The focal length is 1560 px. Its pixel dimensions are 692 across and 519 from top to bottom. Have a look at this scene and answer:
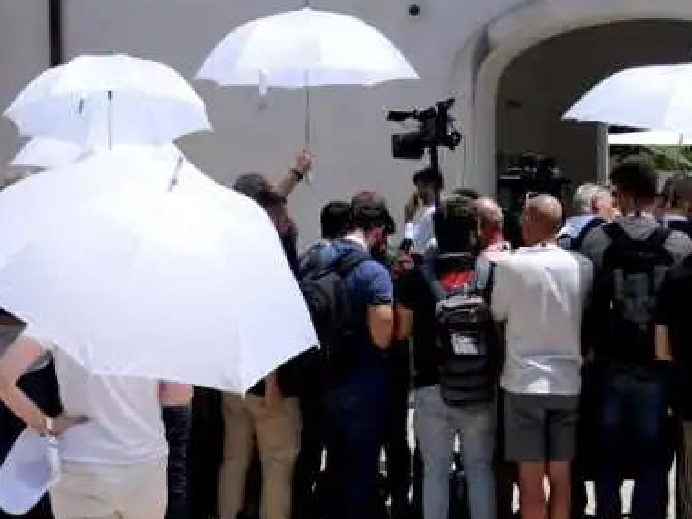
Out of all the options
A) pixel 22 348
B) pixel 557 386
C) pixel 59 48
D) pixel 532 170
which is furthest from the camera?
pixel 59 48

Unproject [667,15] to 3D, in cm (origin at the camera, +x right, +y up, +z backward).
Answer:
(236, 180, -1175)

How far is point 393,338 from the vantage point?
681cm

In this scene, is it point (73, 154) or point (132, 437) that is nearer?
point (132, 437)

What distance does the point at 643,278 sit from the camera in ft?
21.7

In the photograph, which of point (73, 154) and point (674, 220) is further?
point (73, 154)

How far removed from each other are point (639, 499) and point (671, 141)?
4899mm

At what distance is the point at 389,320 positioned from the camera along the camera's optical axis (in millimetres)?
6629

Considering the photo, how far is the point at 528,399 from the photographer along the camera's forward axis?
6.52 metres

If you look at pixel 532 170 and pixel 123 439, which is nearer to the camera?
pixel 123 439

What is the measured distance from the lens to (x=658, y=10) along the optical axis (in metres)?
11.7

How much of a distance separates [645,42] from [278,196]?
1017cm

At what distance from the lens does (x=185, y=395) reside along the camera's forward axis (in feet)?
15.4

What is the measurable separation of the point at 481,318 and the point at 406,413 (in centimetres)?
78

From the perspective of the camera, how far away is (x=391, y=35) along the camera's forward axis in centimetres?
1195

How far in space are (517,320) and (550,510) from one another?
85cm

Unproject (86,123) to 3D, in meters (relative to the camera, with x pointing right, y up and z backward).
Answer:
(-1.46, 0.77, -8.73)

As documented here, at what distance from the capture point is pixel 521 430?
6.53 metres

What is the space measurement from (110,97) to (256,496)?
8.49ft

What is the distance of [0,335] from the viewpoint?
22.8 feet

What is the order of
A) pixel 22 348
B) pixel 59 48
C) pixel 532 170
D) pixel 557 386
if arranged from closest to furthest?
pixel 22 348 < pixel 557 386 < pixel 532 170 < pixel 59 48

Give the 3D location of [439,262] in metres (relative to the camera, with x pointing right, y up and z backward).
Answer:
(0.40, -0.01, -6.79)

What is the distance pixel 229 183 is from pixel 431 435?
6109 millimetres
